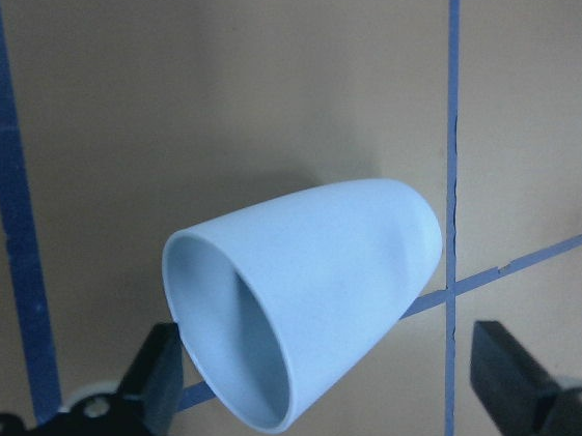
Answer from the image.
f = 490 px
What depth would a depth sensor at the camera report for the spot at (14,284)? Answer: 17.0 cm
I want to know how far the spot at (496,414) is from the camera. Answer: 12.6 cm
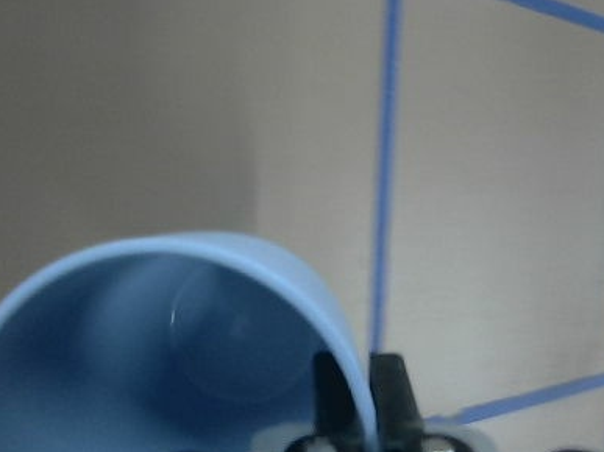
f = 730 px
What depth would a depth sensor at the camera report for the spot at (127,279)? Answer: 20.7 cm
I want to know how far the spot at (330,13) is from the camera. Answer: 32.0 cm
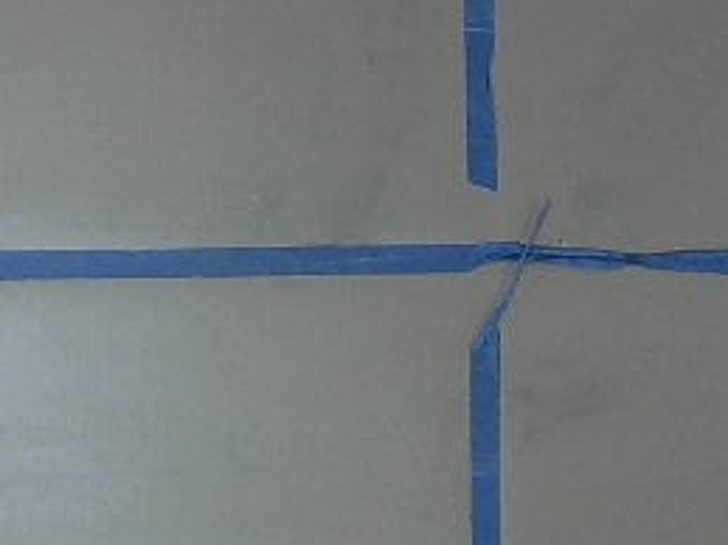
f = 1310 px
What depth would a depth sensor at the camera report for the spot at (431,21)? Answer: 42.8 cm
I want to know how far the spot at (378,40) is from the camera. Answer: 43.0 cm
